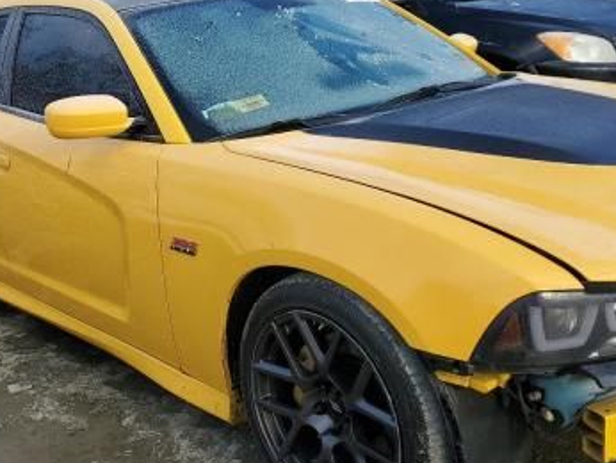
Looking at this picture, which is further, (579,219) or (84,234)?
(84,234)

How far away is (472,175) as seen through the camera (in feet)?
8.28

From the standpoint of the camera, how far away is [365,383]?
2.46 meters

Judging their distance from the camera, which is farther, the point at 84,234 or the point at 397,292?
the point at 84,234

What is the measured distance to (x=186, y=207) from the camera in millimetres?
2832

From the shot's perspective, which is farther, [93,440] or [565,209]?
[93,440]

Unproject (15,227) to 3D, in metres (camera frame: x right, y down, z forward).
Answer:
(-1.17, -0.02, 3.72)

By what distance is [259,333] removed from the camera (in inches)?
106

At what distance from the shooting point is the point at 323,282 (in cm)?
247

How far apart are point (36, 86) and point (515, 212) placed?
216 centimetres

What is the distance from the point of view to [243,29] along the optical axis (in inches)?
133

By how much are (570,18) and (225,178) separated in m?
4.59

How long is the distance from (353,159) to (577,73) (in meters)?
4.17

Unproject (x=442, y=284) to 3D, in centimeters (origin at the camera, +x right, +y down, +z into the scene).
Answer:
(32, 12, 220)

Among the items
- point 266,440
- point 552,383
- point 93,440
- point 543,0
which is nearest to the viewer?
point 552,383

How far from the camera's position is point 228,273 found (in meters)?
2.72

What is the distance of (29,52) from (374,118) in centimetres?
156

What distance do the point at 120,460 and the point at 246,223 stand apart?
1.07 m

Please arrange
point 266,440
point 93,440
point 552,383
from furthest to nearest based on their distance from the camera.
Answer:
point 93,440
point 266,440
point 552,383

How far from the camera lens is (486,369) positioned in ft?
7.10

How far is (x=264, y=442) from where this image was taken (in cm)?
281

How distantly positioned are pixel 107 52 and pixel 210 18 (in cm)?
39

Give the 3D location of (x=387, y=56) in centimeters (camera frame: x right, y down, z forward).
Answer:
(30, -66, 354)
